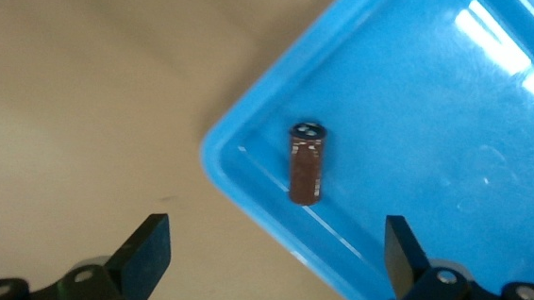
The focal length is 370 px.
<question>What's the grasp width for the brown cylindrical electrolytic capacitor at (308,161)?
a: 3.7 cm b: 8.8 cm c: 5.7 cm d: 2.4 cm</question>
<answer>d: 2.4 cm</answer>
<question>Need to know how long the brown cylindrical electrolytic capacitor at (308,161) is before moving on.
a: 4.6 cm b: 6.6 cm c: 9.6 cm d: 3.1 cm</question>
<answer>b: 6.6 cm</answer>
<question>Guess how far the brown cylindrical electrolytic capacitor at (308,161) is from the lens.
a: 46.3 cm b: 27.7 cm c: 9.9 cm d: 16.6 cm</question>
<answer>b: 27.7 cm</answer>
